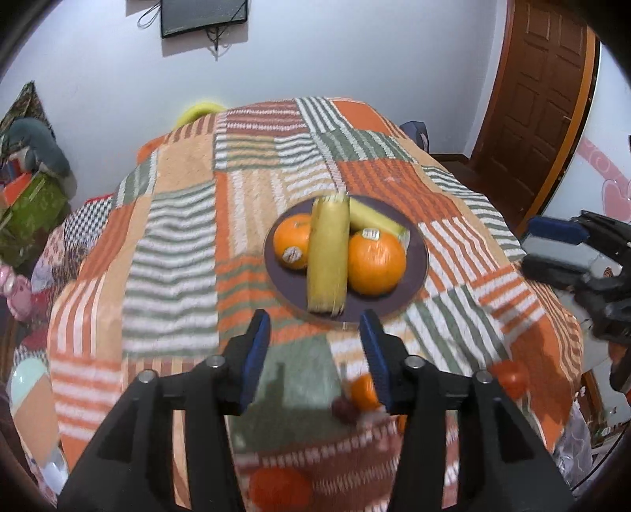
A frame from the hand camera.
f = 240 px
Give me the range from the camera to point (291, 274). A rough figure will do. About 0.26 meters.
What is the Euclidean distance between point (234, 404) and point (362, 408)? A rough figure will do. About 0.14 meters.
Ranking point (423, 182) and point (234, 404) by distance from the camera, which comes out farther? Point (423, 182).
